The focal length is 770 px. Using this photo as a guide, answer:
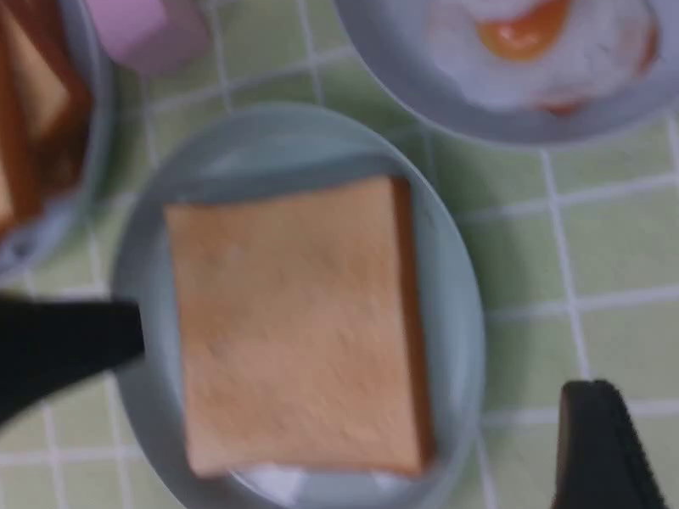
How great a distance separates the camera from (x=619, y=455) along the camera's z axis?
0.086 m

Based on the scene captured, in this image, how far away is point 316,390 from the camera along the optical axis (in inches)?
12.71

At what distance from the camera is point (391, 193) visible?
304 mm

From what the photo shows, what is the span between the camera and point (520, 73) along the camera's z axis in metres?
0.291

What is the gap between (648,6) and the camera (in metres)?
0.270

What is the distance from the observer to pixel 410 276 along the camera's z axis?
311 mm

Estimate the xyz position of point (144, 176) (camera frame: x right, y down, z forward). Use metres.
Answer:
(-0.096, -0.038, 0.395)

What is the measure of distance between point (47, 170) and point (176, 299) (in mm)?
95

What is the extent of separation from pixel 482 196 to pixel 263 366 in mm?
119

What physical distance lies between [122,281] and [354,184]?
0.438 ft

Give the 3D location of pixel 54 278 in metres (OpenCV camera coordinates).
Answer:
(-0.149, 0.013, 0.427)

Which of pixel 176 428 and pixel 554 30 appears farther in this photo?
pixel 176 428

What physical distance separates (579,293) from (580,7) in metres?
0.107

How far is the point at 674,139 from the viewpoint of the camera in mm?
269

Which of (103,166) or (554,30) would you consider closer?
(554,30)

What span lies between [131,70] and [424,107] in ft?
0.556

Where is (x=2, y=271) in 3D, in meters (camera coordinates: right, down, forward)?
(-0.174, 0.009, 0.424)

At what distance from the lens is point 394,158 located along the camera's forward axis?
310 mm

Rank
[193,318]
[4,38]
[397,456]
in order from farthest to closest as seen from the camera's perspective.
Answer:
1. [4,38]
2. [193,318]
3. [397,456]

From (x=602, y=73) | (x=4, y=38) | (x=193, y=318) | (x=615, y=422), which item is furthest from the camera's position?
(x=4, y=38)

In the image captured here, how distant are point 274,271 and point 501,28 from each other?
13.6 centimetres

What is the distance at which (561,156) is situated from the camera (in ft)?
0.950

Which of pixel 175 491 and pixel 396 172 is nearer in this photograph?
pixel 396 172
